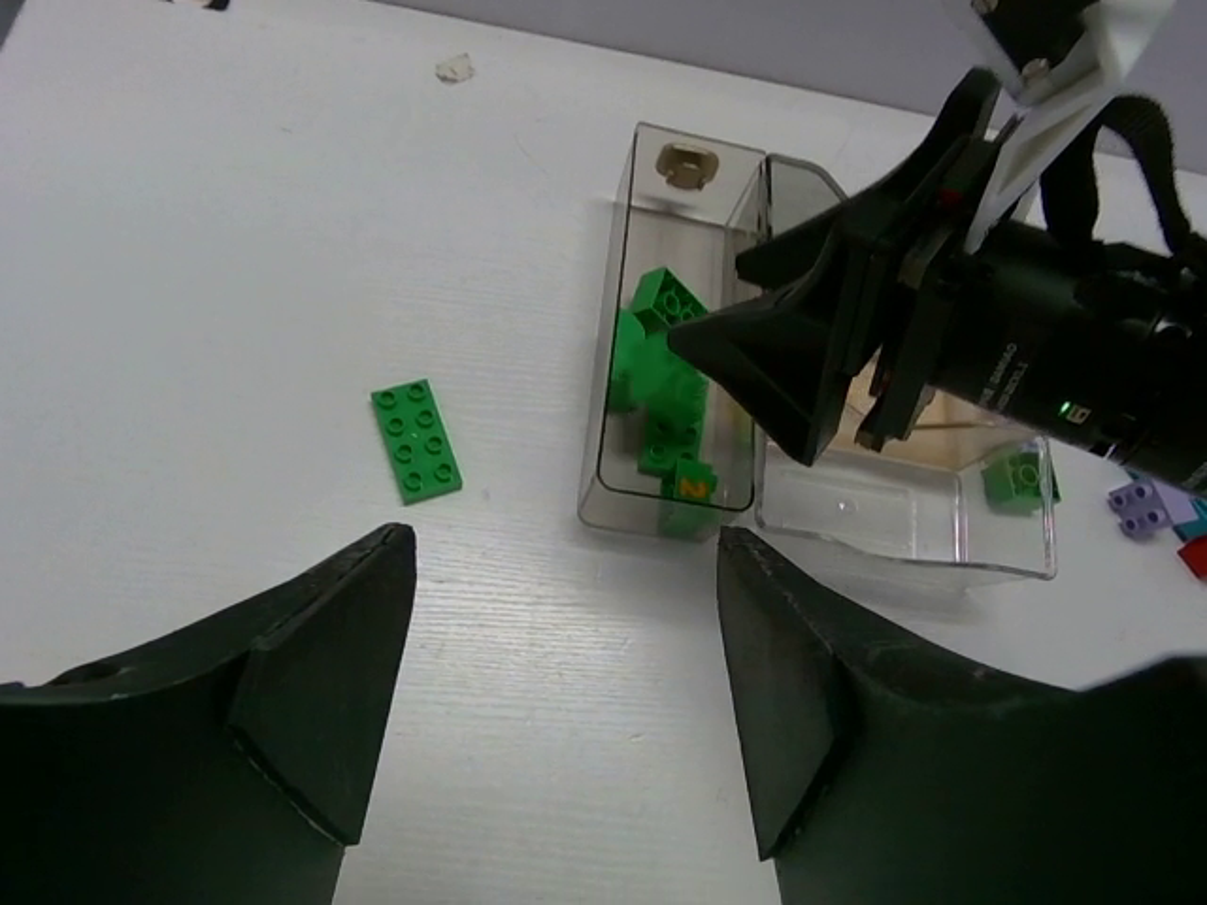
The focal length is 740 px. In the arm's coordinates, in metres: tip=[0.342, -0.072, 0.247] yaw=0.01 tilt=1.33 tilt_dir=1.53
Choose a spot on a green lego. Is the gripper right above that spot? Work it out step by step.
Green lego: pixel (425, 470)
Spot straight below the gripper: (477, 697)
Offset right in the picture ~ -0.036 m
Offset up in the picture ~ 0.111 m
Picture right, in the arm's axes = (cos(yaw), sin(yaw)) = (cos(0.01), sin(0.01)) = (1.000, 0.010)
Picture up, in the arm's axes = (-sin(yaw), cos(yaw)) = (-0.010, 1.000)
Move = offset right * picture right + offset up * picture up = -0.036 * (1.000, 0.010) + 0.111 * (-0.010, 1.000) = (-0.037, 0.111) m
New position = tip + move = (0.342, -0.072) + (-0.037, 0.111) = (0.305, 0.039) m
Distance to move = sqrt((-0.037)**2 + 0.111**2) = 0.117 m
Lined up (within 0.02 m)? 0.117 >= 0.02, so no
